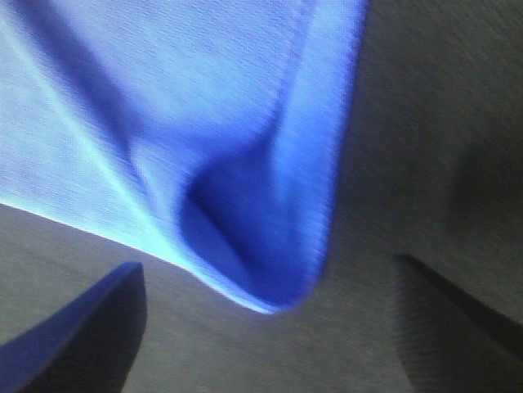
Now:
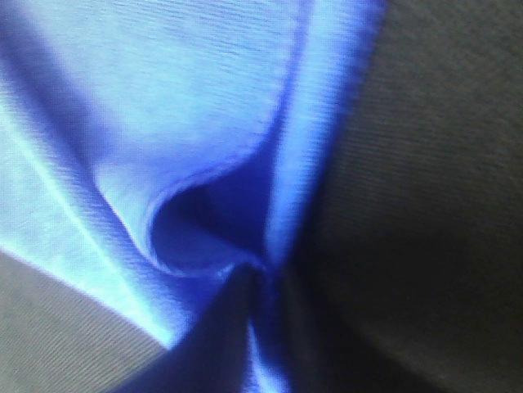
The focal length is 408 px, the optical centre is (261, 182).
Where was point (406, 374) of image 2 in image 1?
on the gripper
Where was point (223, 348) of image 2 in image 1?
on the gripper
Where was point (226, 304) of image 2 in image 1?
on the gripper
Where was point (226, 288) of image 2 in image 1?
on the gripper
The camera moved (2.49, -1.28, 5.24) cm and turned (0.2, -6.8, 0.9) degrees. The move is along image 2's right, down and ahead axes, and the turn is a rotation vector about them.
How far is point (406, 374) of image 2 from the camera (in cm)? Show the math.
Match in image 1: it moves with the camera, so can't triangulate
Depth: about 6.4 cm
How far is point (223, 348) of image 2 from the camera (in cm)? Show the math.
Match in image 1: it moves with the camera, so can't triangulate
Depth: about 7.5 cm
